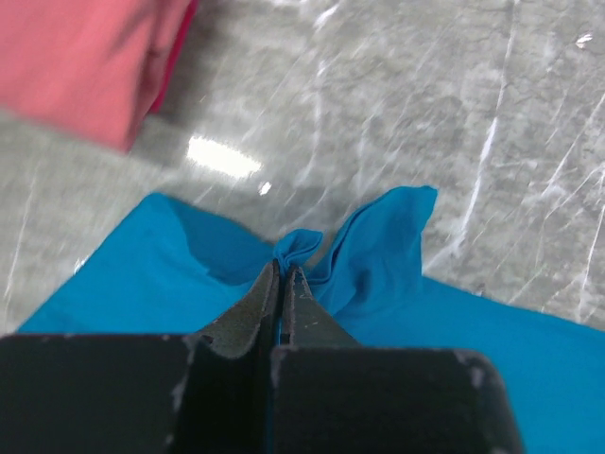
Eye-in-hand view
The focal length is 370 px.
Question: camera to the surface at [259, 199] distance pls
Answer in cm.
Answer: 25.0 cm

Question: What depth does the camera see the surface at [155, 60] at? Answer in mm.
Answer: 177 mm

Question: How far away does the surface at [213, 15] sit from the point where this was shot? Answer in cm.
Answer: 23.3 cm

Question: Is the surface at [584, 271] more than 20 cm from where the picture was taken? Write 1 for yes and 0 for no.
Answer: 1

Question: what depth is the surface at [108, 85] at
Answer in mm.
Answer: 157 mm

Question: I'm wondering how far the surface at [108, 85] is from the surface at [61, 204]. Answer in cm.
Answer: 11.5 cm

